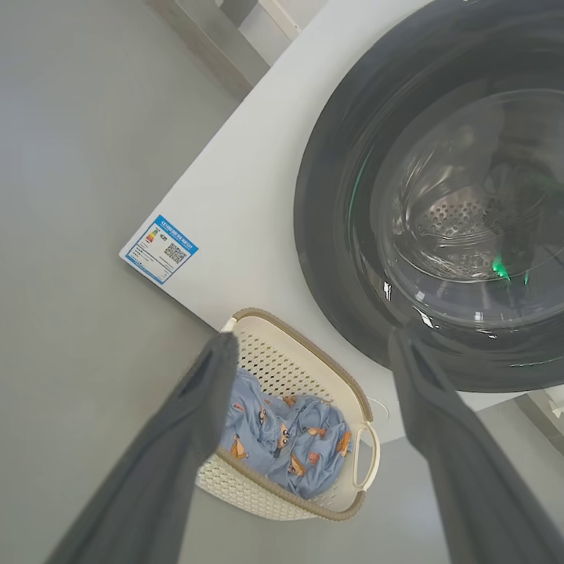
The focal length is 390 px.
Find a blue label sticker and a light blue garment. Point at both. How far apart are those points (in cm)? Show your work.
Blue label sticker: pixel (161, 251), depth: about 54.4 cm
Light blue garment: pixel (287, 437), depth: about 55.5 cm
Difference across the image: about 31.7 cm
Depth difference = 55.5 - 54.4 = 1.1 cm
Total distance = sqrt(difference across the image^2 + depth difference^2) = sqrt(31.7^2 + 1.1^2) = 31.7 cm
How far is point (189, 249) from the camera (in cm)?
53.5
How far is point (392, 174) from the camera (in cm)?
43.9
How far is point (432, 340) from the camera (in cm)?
52.9
